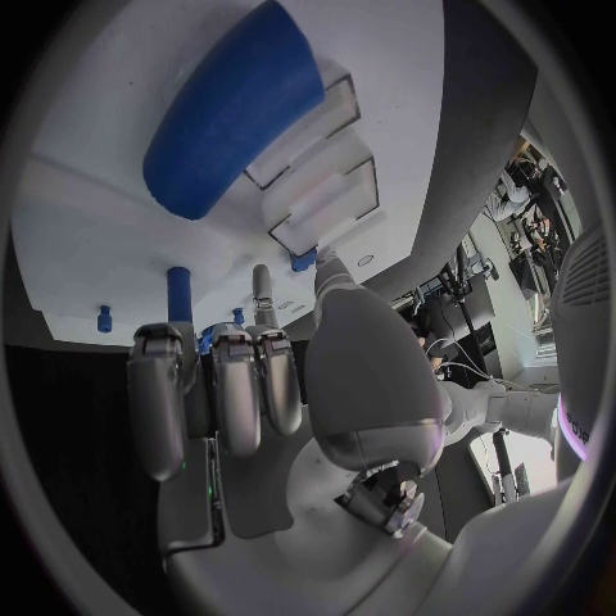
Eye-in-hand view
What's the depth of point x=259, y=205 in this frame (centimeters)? Around 9.9 centimeters.
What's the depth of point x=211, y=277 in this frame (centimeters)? Around 12.9 centimeters.
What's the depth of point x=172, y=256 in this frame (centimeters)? Around 8.6 centimeters.
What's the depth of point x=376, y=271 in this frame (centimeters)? Around 27.2 centimeters.
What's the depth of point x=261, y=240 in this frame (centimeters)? Around 12.7 centimeters.
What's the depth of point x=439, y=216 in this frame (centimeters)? Around 18.5 centimeters.
